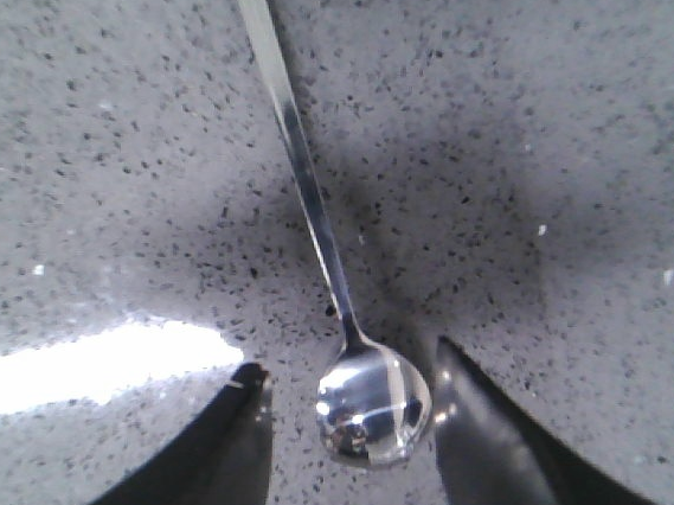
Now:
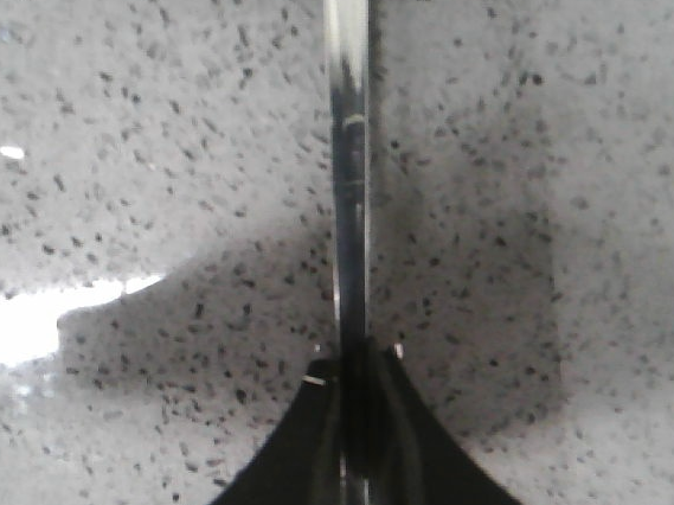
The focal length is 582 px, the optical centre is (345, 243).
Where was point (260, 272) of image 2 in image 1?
[264, 184]
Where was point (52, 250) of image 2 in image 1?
[129, 171]
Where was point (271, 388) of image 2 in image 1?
[274, 267]
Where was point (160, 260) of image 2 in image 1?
[199, 176]
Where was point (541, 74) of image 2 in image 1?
[441, 50]
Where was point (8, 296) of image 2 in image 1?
[99, 203]
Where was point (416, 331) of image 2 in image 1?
[371, 225]
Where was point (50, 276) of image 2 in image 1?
[127, 188]
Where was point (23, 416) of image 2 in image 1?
[106, 288]
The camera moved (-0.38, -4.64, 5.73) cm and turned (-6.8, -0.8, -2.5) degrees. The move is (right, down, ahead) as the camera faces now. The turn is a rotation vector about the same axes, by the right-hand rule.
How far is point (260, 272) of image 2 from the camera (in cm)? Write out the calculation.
In image 1: (264, 184)
Lens distortion: small
Corrected for the turn = (264, 184) rotated by (6.8, 0.8, 2.5) degrees = (275, 110)
Disparity in y = 110 - 272 = -162 px
Pixels from centre = 110 - 243 = -133 px
Depth = (focal length * move down - pixels from centre * move ahead) / disparity = (582 * (-4.64) - (-133) * 5.73) / (-162) = (-2700.48 - (-762.09)) / (-162) = -1938.39 / (-162) = 12.0 cm
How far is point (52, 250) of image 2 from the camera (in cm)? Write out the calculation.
In image 1: (129, 171)
Lens distortion: small
Corrected for the turn = (129, 171) rotated by (6.8, 0.8, 2.5) degrees = (138, 91)
Disparity in y = 91 - 250 = -159 px
Pixels from centre = 91 - 243 = -152 px
Depth = (focal length * move down - pixels from centre * move ahead) / disparity = (582 * (-4.64) - (-152) * 5.73) / (-159) = (-2700.48 - (-870.96)) / (-159) = -1829.52 / (-159) = 11.5 cm
